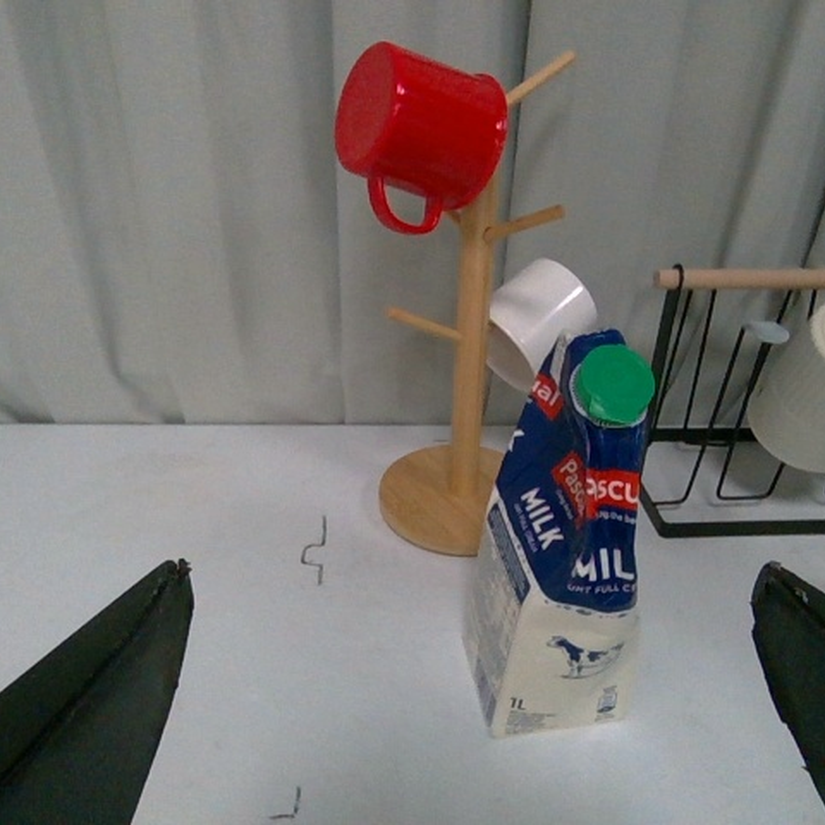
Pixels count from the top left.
Prompt: How far in the gripper's pointing direction does the cup at (421, 124) lie beyond the fingertips?
A) 62.5 cm
B) 41.7 cm
C) 27.9 cm
Response: C

Prompt: Measure the sideways offset of the green cap from the jaws.
A) left by 7.5 cm
B) right by 7.5 cm
Response: B

Prompt: What's the vertical misalignment between the gripper heading and the cup at (421, 124), seen in the wrist cam?
A) up by 2.9 cm
B) down by 2.9 cm
Response: A

Prompt: What is the projected distance from the fingertips to the green cap along the approach direction?
A) 16.0 cm
B) 30.6 cm
C) 8.4 cm
Response: A

